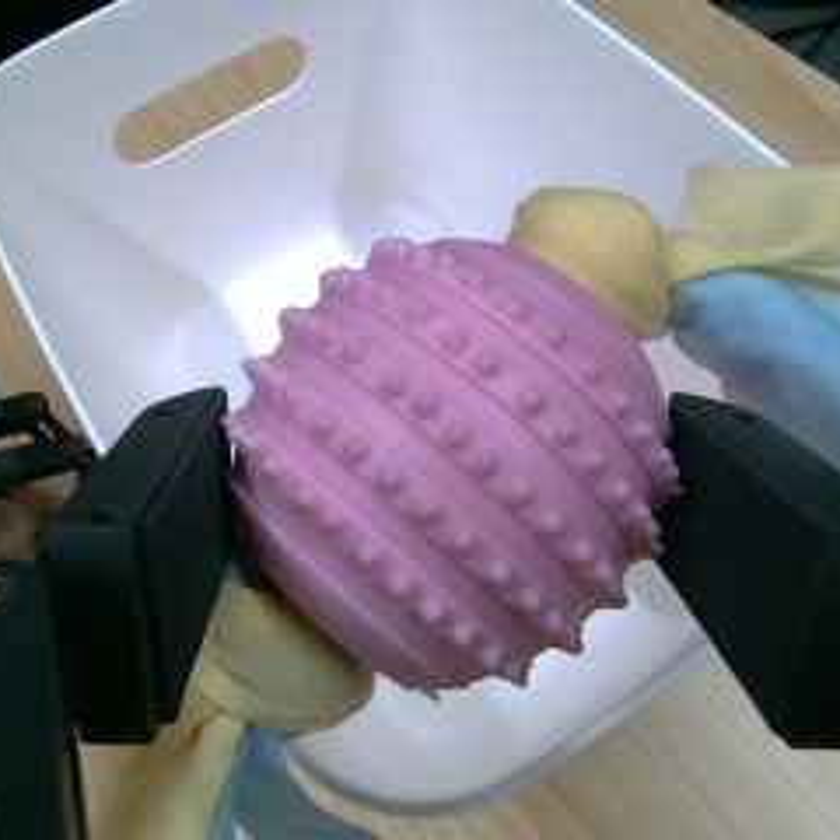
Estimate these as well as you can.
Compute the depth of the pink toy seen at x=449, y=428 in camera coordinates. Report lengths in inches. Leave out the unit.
3.1
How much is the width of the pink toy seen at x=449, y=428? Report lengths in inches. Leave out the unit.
1.9
